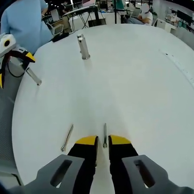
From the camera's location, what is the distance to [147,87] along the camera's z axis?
154 mm

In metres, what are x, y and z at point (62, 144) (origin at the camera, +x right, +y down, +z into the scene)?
(-0.060, 0.083, 0.123)

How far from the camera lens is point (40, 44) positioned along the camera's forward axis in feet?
1.485

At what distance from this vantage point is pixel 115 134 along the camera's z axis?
0.402 feet

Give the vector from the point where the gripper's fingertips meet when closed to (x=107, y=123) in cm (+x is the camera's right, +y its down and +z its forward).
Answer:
(0.9, -2.0, 0.8)

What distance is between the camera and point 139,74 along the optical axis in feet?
0.570

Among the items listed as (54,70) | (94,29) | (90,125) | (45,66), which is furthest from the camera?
(94,29)

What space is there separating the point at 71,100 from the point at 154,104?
16.3 cm

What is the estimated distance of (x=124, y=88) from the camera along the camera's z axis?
161mm

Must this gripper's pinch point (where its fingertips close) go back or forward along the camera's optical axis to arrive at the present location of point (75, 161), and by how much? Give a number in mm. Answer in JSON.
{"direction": "back", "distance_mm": 72}

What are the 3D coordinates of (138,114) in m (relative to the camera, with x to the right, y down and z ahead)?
(0.071, 0.031, 0.131)

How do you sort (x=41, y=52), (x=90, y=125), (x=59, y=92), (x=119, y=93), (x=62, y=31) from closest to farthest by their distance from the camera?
1. (x=90, y=125)
2. (x=119, y=93)
3. (x=59, y=92)
4. (x=41, y=52)
5. (x=62, y=31)

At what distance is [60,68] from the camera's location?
0.229 meters

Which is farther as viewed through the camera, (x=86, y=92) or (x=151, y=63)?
(x=151, y=63)

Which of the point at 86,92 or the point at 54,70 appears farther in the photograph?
the point at 54,70

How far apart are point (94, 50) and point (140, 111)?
235 millimetres

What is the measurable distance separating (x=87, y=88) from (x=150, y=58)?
20.8 cm

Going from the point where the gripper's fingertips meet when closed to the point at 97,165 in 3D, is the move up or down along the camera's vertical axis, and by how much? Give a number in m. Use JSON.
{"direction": "down", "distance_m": 0.042}

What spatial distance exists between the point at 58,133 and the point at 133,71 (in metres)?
0.207

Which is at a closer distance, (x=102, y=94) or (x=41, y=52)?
(x=102, y=94)

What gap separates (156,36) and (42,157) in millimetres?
688

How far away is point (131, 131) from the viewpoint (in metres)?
0.120

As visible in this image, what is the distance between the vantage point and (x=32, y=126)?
0.482 ft

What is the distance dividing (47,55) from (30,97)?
221mm

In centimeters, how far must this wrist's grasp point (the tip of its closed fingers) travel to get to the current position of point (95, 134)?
1.1

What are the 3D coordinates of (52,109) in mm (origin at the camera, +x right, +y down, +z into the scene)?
(-94, 27, 161)

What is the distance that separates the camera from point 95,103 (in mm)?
154
